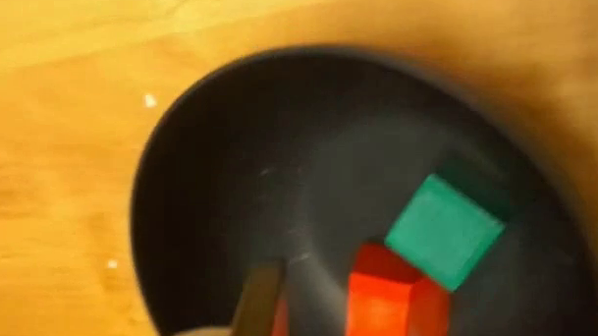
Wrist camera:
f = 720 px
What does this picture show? A black bowl on a wooden surface has a green block and a red block inside it.
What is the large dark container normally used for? Holding food
Distance between the point at (396,318) and the bowl at (334,122) please
I need it in cm. 7.8
What's the distance from my viewpoint to the point at (396,318)? I need it in cm. 26.1
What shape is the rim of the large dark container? Round
